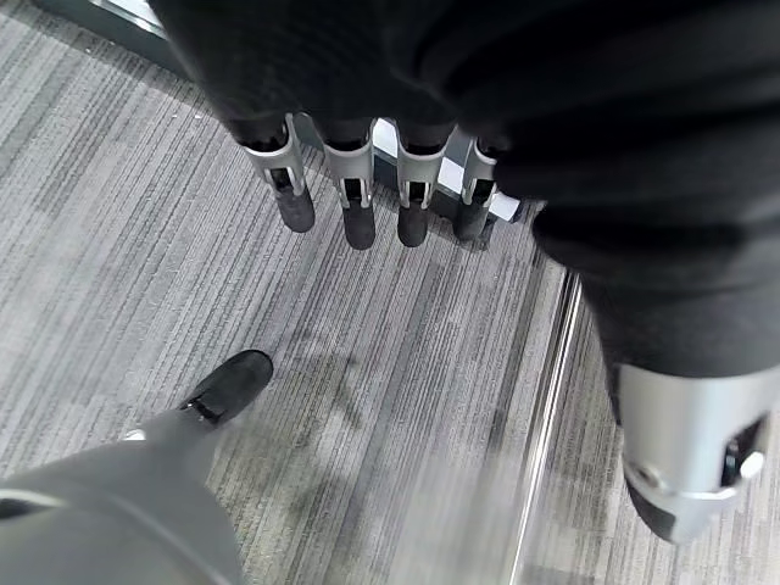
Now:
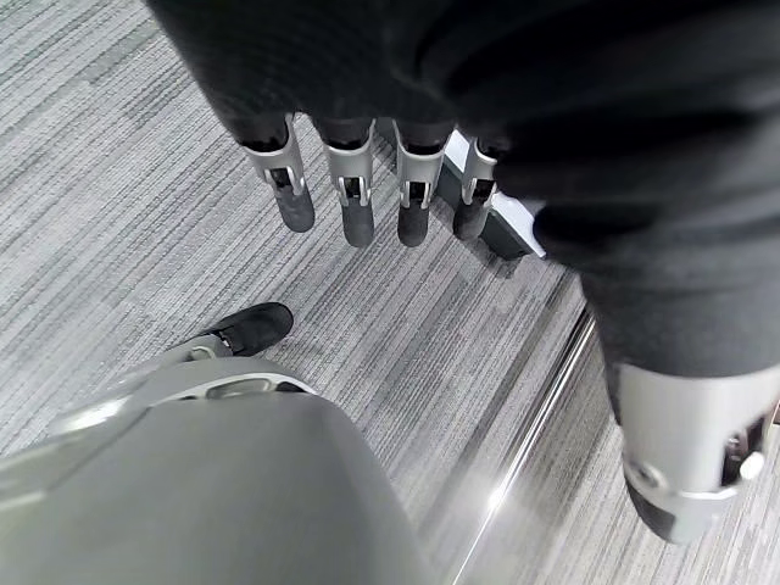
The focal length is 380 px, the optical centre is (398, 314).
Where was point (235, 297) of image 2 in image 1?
[207, 357]
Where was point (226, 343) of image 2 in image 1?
[205, 410]
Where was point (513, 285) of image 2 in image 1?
[492, 255]
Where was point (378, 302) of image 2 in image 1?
[356, 316]
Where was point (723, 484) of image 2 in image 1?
on the gripper
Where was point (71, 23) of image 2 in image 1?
out of view
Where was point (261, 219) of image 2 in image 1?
[208, 270]
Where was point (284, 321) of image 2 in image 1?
[263, 368]
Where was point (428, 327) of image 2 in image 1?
[415, 325]
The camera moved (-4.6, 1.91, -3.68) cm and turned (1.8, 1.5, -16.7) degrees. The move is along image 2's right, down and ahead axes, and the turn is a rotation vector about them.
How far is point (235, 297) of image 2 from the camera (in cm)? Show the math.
In image 1: (207, 357)
Lens distortion: small
Without the rotation = (207, 357) rotated by (-1.8, -1.5, 16.7) degrees = (188, 310)
Shift in x = 188 - 235 = -47 px
Pixels from centre = 188 - 398 = -210 px
Depth = (focal length * move right - pixels from centre * move ahead) / shift = (380 * (-4.6) - (-210) * (-3.68)) / (-47) = (-1748 - 772.8) / (-47) = -2520.8 / (-47) = 53.6 cm
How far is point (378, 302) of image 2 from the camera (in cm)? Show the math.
In image 1: (356, 316)
Lens distortion: small
Without the rotation = (356, 316) rotated by (-1.8, -1.5, 16.7) degrees = (346, 314)
Shift in x = 346 - 378 = -32 px
Pixels from centre = 346 - 398 = -52 px
Depth = (focal length * move right - pixels from centre * move ahead) / shift = (380 * (-4.6) - (-52) * (-3.68)) / (-32) = (-1748 - 191.36) / (-32) = -1939.36 / (-32) = 60.6 cm
